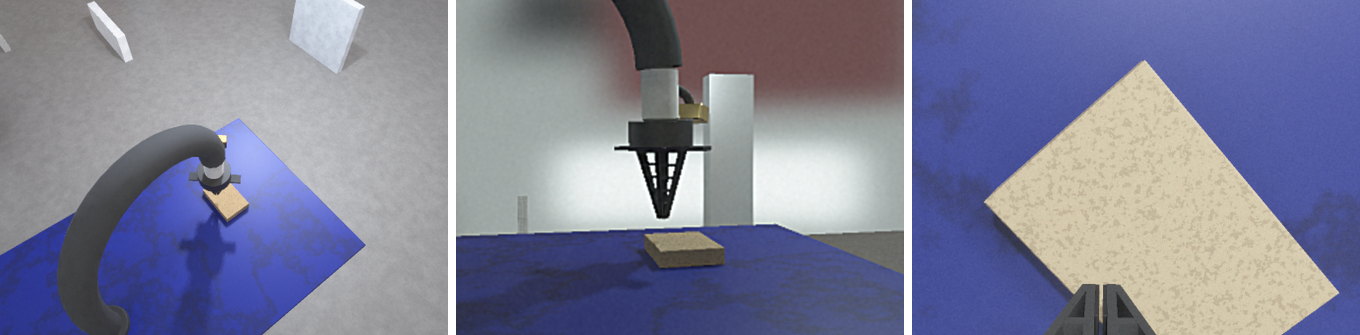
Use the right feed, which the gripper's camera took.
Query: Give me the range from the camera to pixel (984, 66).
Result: I'd estimate 6.5 in.
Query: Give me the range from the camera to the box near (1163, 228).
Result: I'd estimate 6.5 in.
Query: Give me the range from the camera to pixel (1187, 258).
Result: I'd estimate 6.6 in.
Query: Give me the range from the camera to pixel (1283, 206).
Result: I'd estimate 7.4 in.
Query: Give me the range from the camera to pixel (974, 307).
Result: I'd estimate 7.4 in.
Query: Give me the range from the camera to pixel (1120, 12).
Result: I'd estimate 6.5 in.
